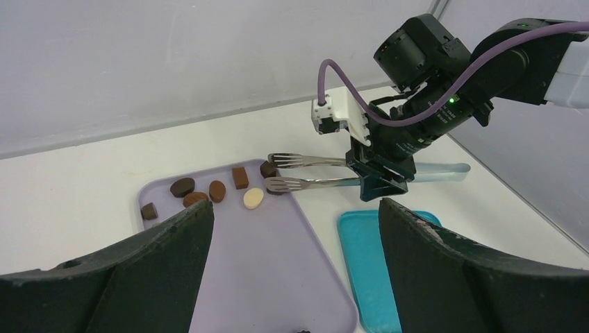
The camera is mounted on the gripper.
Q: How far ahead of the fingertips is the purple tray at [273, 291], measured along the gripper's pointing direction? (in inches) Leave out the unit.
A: 1.6
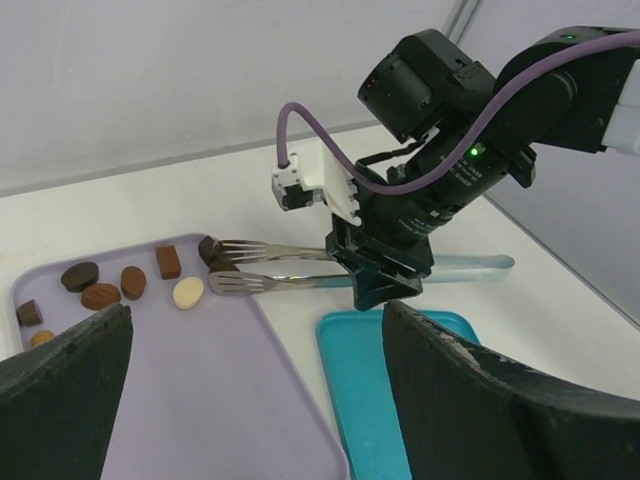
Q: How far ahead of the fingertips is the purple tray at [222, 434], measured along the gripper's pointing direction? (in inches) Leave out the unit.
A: 1.8
